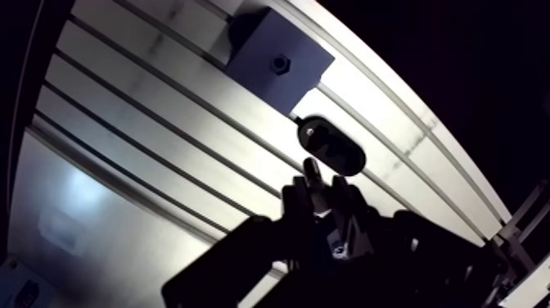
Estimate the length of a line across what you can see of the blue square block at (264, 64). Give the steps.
Actual size: about 7.3 cm
Endpoints: (246, 89), (294, 25)
Size in pixels = sqrt((294 - 246)^2 + (89 - 25)^2) = 80 px
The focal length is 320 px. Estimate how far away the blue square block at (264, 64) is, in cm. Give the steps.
Depth = focal length * actual size / size in pixels = 320 * 7.3 / 80 = 29.2 cm
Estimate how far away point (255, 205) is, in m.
0.441
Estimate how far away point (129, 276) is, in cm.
50.5
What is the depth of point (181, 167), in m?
0.408
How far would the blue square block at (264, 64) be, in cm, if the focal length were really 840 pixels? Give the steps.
Depth = focal length * actual size / size in pixels = 840 * 7.3 / 80 = 76.7 cm
